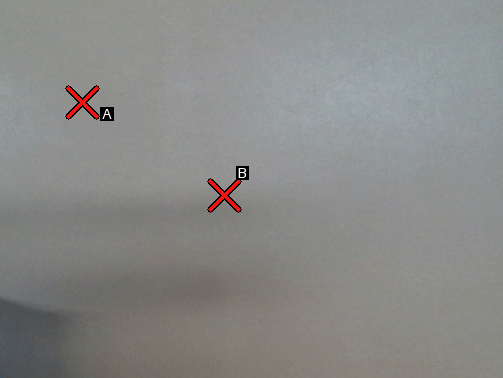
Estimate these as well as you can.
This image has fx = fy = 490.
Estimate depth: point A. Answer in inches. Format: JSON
{"result_in": 23.3}
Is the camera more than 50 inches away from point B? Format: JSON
{"result": false}
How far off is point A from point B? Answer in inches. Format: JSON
{"result_in": 8.0}
